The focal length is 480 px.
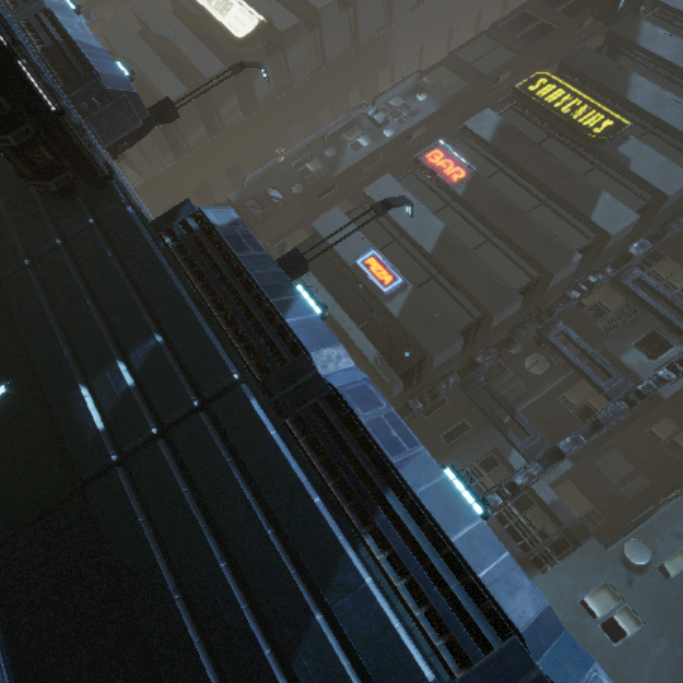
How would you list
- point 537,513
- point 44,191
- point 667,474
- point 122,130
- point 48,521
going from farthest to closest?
point 667,474 → point 537,513 → point 122,130 → point 44,191 → point 48,521

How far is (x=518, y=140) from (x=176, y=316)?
65.7 ft

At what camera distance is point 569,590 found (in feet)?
58.4

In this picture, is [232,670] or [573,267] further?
[573,267]

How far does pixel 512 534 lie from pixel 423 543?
13.8 metres

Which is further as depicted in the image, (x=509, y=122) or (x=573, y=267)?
(x=509, y=122)

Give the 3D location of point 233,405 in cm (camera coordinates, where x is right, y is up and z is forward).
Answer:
(-207, -124, 898)

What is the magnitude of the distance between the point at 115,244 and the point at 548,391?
61.6 ft

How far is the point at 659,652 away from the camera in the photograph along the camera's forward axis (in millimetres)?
16687

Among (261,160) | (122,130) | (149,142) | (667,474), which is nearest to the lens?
(122,130)

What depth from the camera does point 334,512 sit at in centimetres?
829

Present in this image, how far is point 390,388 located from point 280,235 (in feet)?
40.0

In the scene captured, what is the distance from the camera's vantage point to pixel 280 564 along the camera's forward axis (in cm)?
760

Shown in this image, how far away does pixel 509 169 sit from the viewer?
23601 millimetres

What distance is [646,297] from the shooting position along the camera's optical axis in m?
20.6

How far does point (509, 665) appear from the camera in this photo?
7.03 metres

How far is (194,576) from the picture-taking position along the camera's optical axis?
7644 mm

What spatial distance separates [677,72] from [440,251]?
14.6 meters

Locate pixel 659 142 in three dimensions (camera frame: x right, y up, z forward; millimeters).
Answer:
(13955, 8695, 23162)

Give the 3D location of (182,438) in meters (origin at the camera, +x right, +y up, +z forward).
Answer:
(-3.02, -1.85, 8.80)

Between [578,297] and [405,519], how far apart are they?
16.0 metres

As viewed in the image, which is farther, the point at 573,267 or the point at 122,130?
the point at 573,267

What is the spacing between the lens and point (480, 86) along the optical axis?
28383 millimetres
